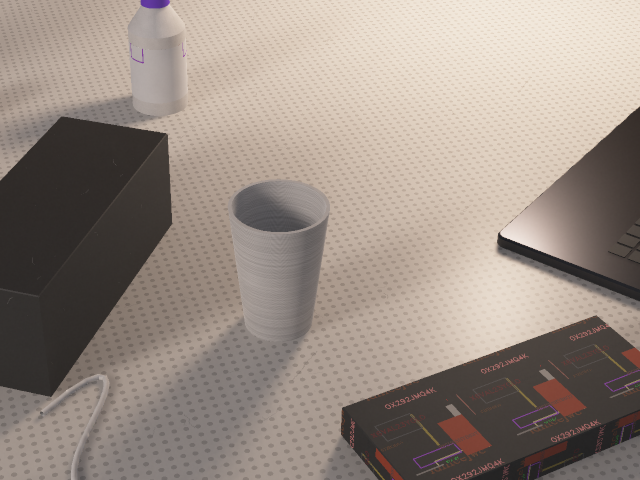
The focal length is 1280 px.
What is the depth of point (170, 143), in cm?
131.3
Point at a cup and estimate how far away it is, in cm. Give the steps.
Location: (278, 257)
Edge pixels: (279, 179), (279, 341)
Span in pixels = 341 - 179 = 162 px
Real span ≈ 13.2 cm
Depth = focal length × real span / span in pixels = 1280 × 13.2 / 162 = 104.3 cm
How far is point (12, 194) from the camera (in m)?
1.044
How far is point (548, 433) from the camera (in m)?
0.923
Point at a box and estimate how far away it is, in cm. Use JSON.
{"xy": [74, 241], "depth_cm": 99.0}
